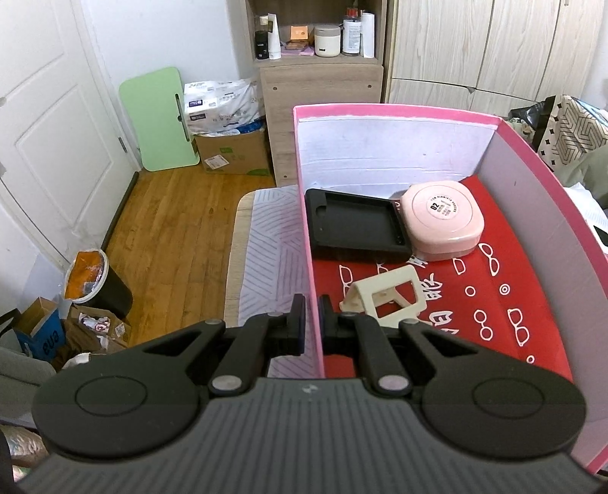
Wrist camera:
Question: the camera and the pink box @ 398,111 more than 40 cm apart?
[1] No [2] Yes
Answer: 1

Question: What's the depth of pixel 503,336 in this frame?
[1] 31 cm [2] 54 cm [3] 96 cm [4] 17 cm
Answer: 4

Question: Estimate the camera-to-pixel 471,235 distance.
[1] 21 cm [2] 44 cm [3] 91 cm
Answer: 1

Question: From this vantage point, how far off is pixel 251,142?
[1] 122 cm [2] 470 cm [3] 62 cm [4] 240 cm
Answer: 1

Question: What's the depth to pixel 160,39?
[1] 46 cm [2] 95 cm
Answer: 2

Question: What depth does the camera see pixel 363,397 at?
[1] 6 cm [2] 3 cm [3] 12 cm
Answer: 1

